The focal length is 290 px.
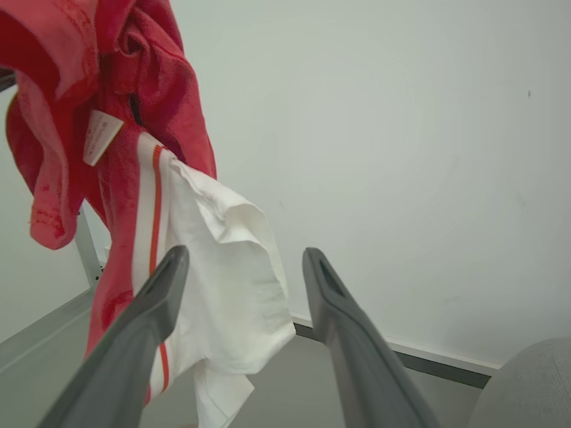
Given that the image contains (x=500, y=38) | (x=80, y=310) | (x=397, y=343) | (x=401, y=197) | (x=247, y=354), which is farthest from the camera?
(x=80, y=310)

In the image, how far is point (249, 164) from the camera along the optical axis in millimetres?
678

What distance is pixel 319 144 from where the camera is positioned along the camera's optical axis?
60.9 cm

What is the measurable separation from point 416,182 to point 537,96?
0.203 meters

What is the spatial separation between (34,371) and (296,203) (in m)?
0.834

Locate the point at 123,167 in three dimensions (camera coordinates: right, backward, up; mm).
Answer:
(-70, -118, 20)

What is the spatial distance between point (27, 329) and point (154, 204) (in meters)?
0.860

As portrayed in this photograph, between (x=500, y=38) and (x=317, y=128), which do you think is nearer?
(x=500, y=38)

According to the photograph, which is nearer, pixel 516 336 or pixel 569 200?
pixel 569 200

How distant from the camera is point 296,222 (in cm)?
68.3

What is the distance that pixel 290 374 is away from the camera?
0.684 m

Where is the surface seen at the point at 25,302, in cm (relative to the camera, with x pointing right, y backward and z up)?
(-66.9, -64.3, -22.7)

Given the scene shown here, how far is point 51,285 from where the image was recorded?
70.5 cm

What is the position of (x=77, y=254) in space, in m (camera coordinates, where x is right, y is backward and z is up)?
(-0.616, -0.778, -0.116)

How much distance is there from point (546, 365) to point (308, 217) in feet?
1.455

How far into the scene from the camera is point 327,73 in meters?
0.562

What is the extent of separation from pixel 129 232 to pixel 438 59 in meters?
0.548

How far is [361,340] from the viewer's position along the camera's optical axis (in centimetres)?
7.1

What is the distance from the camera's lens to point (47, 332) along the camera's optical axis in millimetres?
692

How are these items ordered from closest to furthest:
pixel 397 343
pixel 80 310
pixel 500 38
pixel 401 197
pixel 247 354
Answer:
pixel 247 354 → pixel 500 38 → pixel 401 197 → pixel 397 343 → pixel 80 310

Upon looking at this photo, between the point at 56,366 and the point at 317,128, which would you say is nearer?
the point at 317,128

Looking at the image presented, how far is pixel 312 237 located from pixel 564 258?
0.439m

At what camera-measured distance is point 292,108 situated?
604mm
